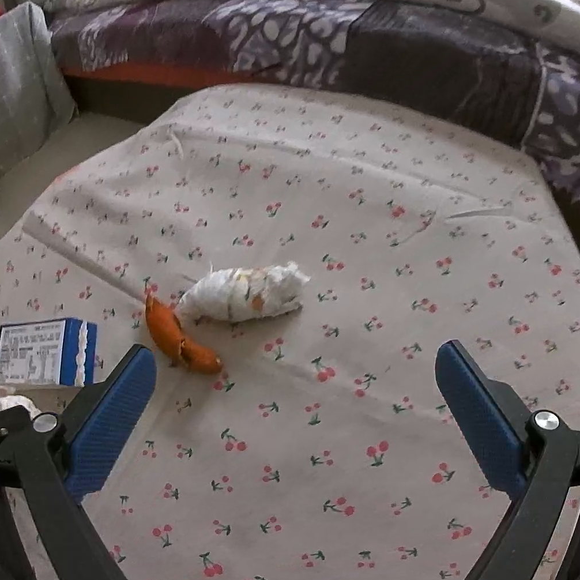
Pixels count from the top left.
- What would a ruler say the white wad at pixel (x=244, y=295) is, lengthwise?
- 0.093 metres
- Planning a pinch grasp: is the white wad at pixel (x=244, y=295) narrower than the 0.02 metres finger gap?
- No
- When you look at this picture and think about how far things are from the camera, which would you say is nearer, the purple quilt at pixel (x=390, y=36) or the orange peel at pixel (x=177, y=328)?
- The orange peel
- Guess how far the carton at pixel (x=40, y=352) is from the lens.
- 0.219 metres
